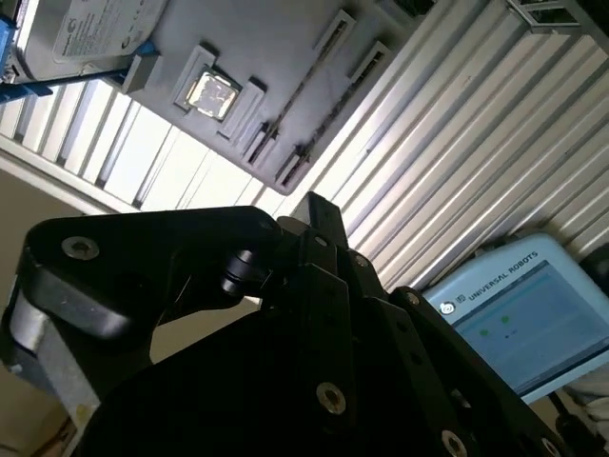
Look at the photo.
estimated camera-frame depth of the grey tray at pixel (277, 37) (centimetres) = 30
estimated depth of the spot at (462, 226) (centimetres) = 39
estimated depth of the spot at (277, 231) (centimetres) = 11
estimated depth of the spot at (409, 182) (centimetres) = 37
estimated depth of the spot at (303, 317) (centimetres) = 8
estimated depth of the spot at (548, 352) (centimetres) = 44
